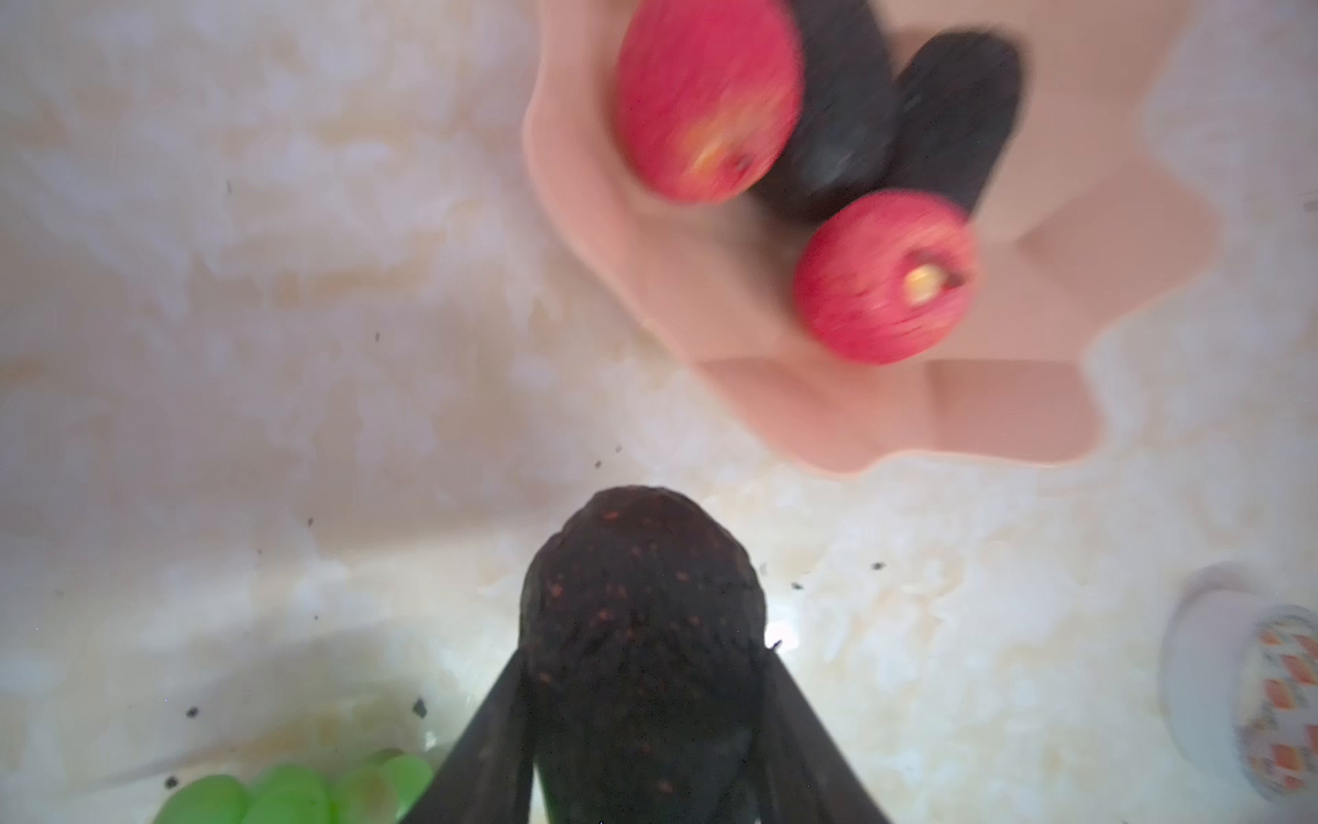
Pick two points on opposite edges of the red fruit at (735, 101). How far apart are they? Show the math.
Actual size ≈ 5.5 cm
Edge pixels: (616, 101), (801, 101)
Apparent size = 801 - 616 = 185 px
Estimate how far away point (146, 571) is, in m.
0.146
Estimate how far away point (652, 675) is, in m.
0.075
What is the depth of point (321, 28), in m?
0.164
